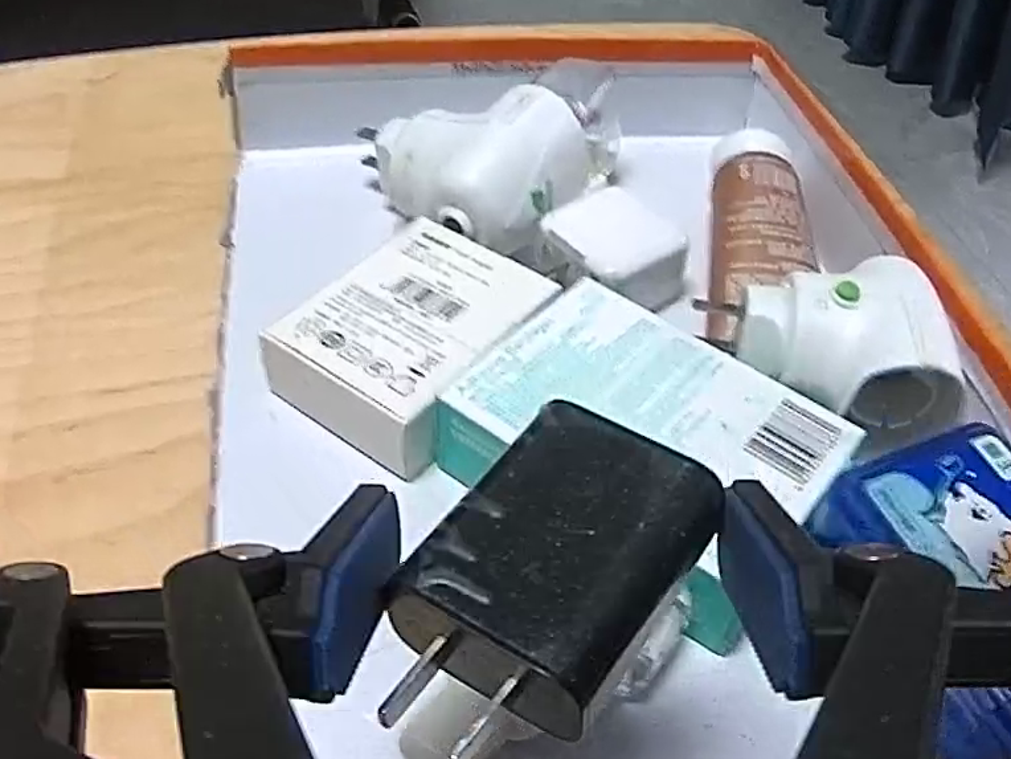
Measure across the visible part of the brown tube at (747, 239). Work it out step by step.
True size ≈ 3.9 cm
Endpoints: (707, 236), (814, 244)
Apparent size = √((814 - 707)² + (244 - 236)²) = 107 px
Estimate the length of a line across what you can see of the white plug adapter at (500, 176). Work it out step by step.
True size ≈ 4.9 cm
Endpoints: (483, 113), (520, 250)
Apparent size = √((520 - 483)² + (250 - 113)²) = 142 px
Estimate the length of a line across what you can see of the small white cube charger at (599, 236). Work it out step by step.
True size ≈ 5.1 cm
Endpoints: (543, 218), (686, 265)
Apparent size = √((686 - 543)² + (265 - 218)²) = 151 px
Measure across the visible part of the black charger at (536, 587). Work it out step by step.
True size ≈ 3.6 cm
Endpoints: (451, 510), (633, 676)
Apparent size = √((633 - 451)² + (676 - 510)²) = 246 px
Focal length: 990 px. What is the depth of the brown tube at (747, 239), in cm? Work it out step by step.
Distance from the camera = focal length × true size / apparent size = 990 × 3.9 / 107 = 36.1 cm
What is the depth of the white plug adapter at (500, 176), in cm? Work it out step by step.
Distance from the camera = focal length × true size / apparent size = 990 × 4.9 / 142 = 34.2 cm
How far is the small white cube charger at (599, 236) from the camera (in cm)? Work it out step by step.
Distance from the camera = focal length × true size / apparent size = 990 × 5.1 / 151 = 33.4 cm
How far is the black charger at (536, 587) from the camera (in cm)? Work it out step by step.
Distance from the camera = focal length × true size / apparent size = 990 × 3.6 / 246 = 14.5 cm
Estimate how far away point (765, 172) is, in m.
0.364
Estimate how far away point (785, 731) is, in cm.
22.3
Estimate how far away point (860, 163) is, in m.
0.354
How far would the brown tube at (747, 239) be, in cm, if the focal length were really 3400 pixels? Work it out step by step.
Distance from the camera = focal length × true size / apparent size = 3400 × 3.9 / 107 = 123.9 cm
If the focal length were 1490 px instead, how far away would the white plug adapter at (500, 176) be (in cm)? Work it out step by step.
Distance from the camera = focal length × true size / apparent size = 1490 × 4.9 / 142 = 51.4 cm
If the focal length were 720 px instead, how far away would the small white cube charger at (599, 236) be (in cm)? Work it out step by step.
Distance from the camera = focal length × true size / apparent size = 720 × 5.1 / 151 = 24.3 cm
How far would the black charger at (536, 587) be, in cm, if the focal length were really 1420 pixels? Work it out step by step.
Distance from the camera = focal length × true size / apparent size = 1420 × 3.6 / 246 = 20.8 cm
